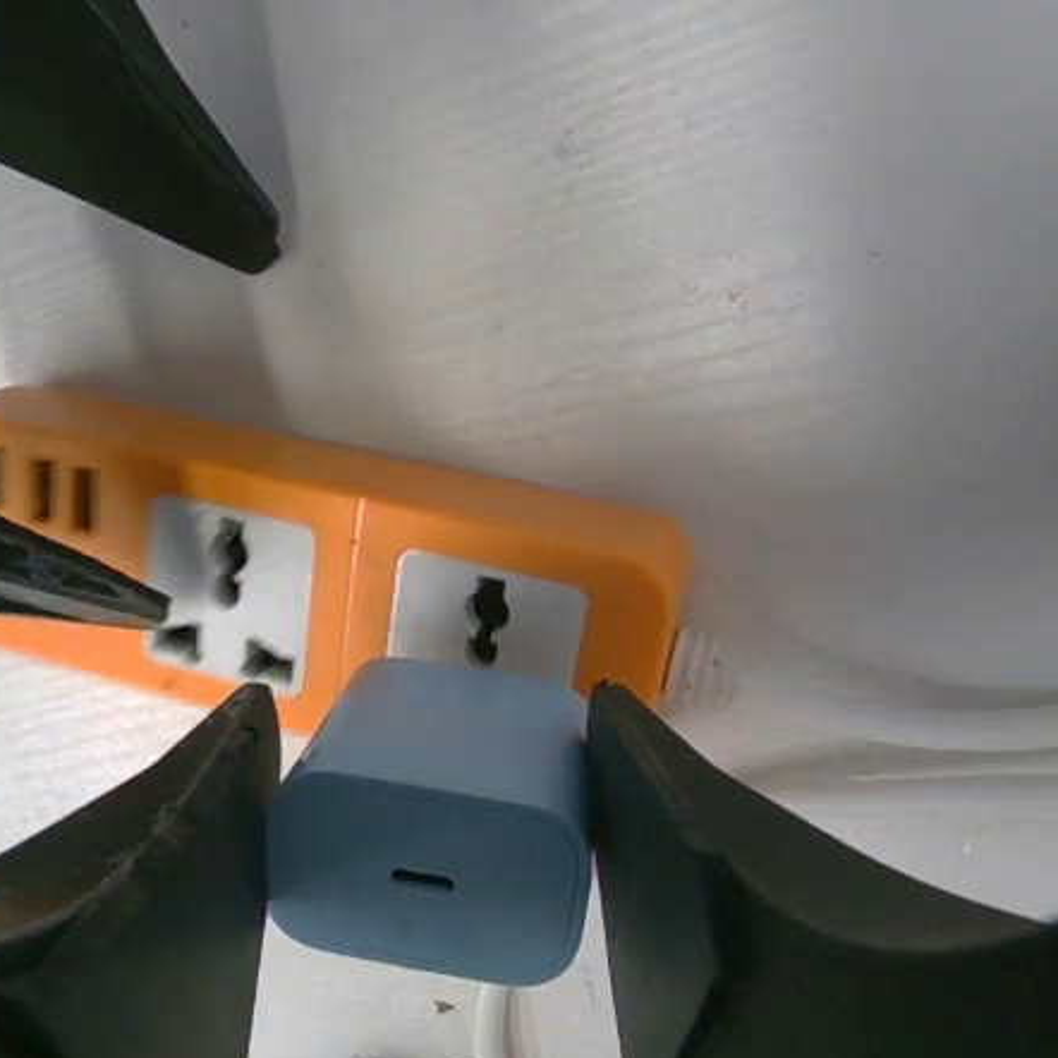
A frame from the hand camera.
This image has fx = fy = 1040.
[request] A hand reaching in from which edge of the photo is more likely to knock the orange power strip, left or right?
[reply] Left
[request] If you convert top-origin pixel y to y-up coordinates using y' = height - y, which has the smaller y', the light blue charger plug or the orange power strip?
[reply] The light blue charger plug
